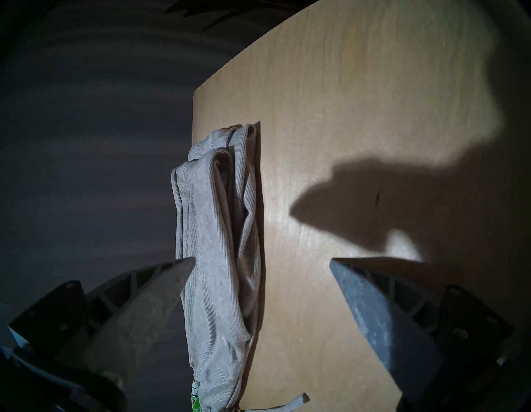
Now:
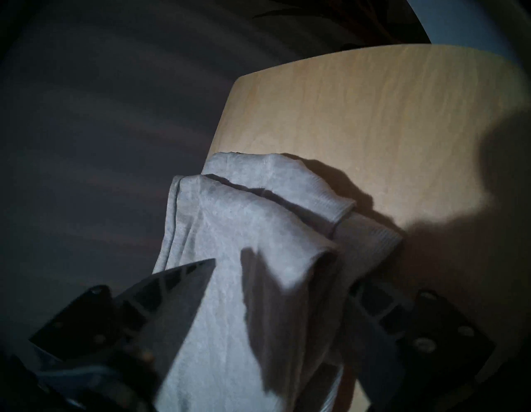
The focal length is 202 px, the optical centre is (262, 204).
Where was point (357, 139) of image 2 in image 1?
[239, 107]
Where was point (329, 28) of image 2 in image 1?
[273, 12]
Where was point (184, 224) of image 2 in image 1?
[186, 197]
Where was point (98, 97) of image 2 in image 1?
[101, 137]
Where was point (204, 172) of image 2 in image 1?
[189, 159]
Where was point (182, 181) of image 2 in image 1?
[177, 170]
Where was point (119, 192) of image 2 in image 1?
[142, 209]
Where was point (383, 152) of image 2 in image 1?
[246, 109]
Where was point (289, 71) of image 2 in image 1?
[214, 79]
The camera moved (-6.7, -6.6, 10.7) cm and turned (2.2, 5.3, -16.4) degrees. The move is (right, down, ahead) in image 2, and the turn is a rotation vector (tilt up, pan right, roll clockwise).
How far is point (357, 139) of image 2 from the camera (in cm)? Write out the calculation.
In image 1: (239, 107)
Lens distortion: small
Corrected for the turn = (239, 107) rotated by (-2.2, -5.3, 16.4) degrees = (248, 110)
Disparity in x = 248 - 357 = -109 px
Pixels from centre = 248 - 262 = -14 px
Depth = (focal length · move right - pixels from centre · move ahead) / disparity = (202 · (-6.7) - (-14) · 10.7) / (-109) = (-1353.4 - (-149.8)) / (-109) = -1203.6 / (-109) = 11.0 cm
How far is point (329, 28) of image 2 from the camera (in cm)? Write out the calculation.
In image 1: (273, 12)
Lens distortion: too large to triangulate
Depth ≈ 78.5 cm
